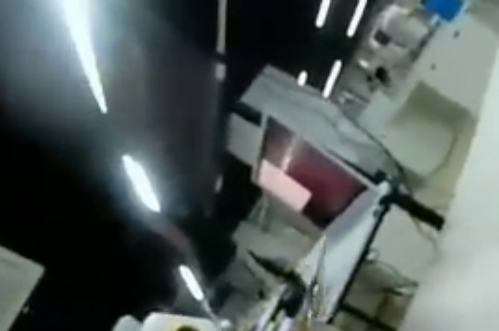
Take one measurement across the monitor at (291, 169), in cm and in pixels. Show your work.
Actual span ≈ 20.9 cm
Edges: (261, 148), (345, 207)
Span in pixels = √((345 − 261)² + (207 − 148)²) = 103 px
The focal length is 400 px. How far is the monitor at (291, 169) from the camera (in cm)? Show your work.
Depth = focal length × actual span / span in pixels = 400 × 20.9 / 103 = 81.2 cm
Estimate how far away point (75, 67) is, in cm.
232.4
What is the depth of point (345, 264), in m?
0.650
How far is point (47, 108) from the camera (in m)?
2.299
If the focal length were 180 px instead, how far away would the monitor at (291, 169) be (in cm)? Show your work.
Depth = focal length × actual span / span in pixels = 180 × 20.9 / 103 = 36.5 cm
